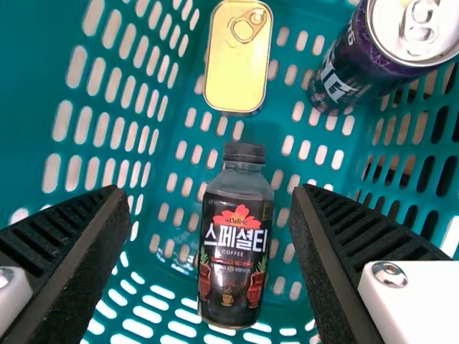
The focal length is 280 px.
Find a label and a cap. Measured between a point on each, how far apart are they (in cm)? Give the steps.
Label: pixel (234, 225), depth ~ 23.4 cm
Cap: pixel (238, 152), depth ~ 24.7 cm
Difference across the image ~ 6.2 cm
Depth difference = 24.7 - 23.4 = 1.3 cm
Total distance = sqrt(difference across the image**2 + depth difference**2) = sqrt(6.2**2 + 1.3**2) = 6.3 cm
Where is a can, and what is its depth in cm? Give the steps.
Pixel: (241, 24)
Edges: (207, 54), (268, 60)
Size in the image = sqrt((268 - 207)**2 + (60 - 54)**2) = 61 px
True size ~ 5.5 cm
Depth = focal length * true size / size in the image = 280 * 5.5 / 61 = 25.2 cm
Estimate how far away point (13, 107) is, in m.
0.138
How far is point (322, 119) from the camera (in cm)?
29.4
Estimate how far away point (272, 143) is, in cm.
30.0
